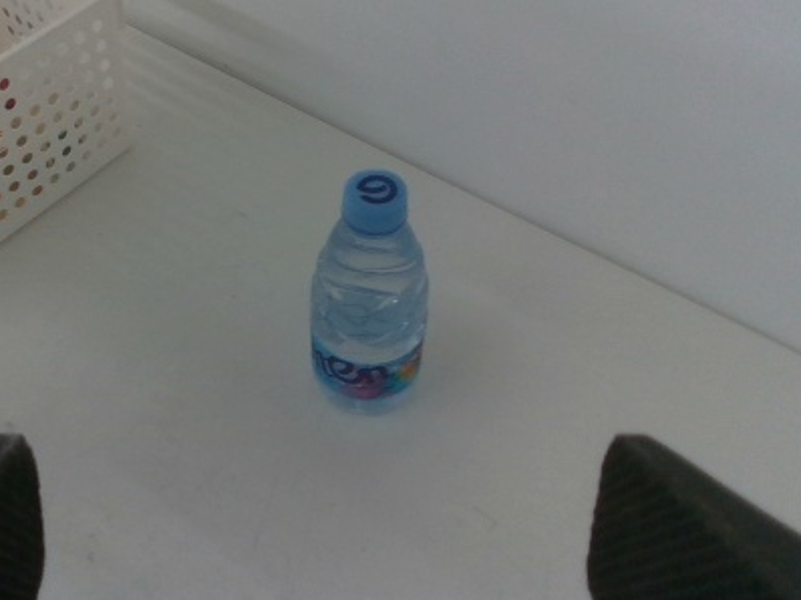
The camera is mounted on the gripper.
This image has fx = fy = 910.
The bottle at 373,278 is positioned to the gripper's right.
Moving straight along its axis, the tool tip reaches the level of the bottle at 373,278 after 13 inches.
